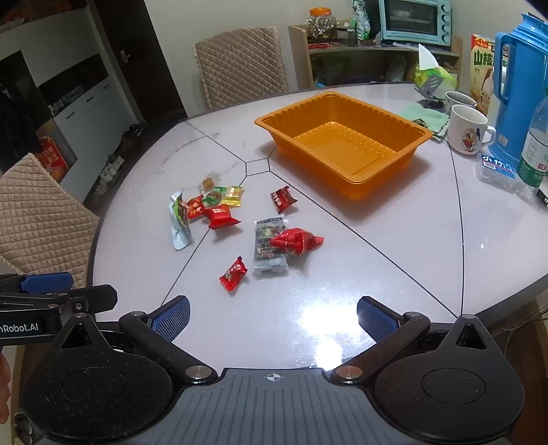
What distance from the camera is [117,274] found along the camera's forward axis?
38.2 centimetres

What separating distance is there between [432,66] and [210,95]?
3.497ft

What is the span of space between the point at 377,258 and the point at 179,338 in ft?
0.907

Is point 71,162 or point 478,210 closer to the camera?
point 478,210

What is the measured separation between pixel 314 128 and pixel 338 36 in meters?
0.831

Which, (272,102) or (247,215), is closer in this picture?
(247,215)

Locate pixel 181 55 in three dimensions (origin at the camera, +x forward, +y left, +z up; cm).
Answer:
(116.2, 54.5, 106.8)

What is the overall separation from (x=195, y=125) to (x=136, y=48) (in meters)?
2.747

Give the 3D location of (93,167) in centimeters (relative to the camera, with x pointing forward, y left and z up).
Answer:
(201.5, 178.4, 68.5)

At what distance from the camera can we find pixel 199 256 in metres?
0.373

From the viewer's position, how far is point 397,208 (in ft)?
1.174

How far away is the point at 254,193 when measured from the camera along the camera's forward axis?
0.434m

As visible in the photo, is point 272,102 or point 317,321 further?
point 272,102

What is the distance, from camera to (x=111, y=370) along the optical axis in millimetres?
49

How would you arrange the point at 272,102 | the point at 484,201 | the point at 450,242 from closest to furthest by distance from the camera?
the point at 450,242
the point at 484,201
the point at 272,102

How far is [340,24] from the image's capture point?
1035mm

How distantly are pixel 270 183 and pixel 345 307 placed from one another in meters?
0.254

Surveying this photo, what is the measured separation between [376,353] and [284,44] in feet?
5.265

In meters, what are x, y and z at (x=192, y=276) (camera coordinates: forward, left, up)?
(0.353, 0.116, -0.056)

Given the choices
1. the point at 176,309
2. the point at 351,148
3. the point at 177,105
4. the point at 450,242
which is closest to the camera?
the point at 176,309

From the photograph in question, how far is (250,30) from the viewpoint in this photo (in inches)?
37.61

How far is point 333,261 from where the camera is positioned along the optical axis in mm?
326

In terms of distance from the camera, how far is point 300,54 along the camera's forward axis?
103.8 centimetres
